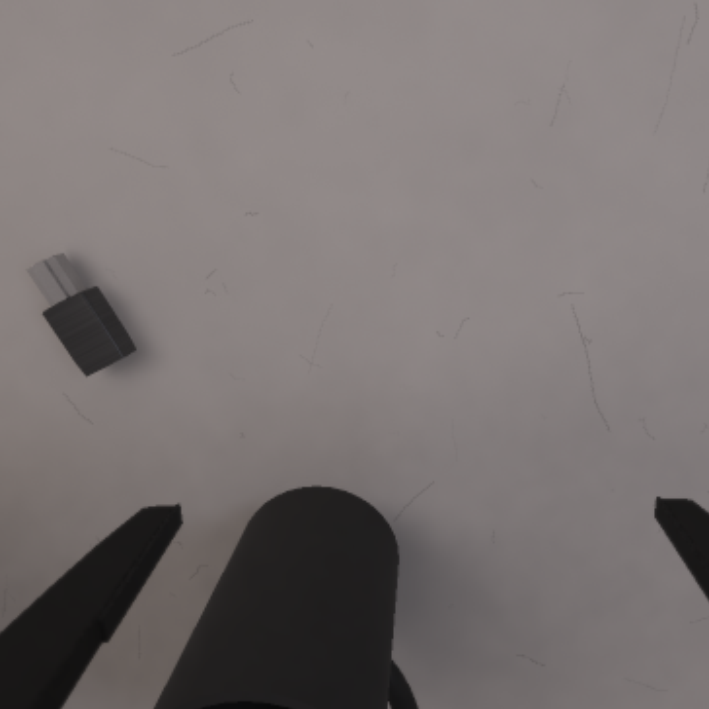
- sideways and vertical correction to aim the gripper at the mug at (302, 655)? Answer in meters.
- 0.032 metres to the left, 0.061 metres down
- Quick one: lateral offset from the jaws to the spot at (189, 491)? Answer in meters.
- 0.093 metres to the left
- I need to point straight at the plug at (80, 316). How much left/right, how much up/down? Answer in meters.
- 0.120 metres to the left, 0.013 metres up
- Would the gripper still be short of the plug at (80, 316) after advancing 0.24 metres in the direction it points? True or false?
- False
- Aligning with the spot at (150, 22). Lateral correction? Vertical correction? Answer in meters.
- 0.088 metres to the left, 0.109 metres up
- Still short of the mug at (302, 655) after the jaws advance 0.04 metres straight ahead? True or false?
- False
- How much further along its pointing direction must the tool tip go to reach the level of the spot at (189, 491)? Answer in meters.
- Roughly 0.126 metres
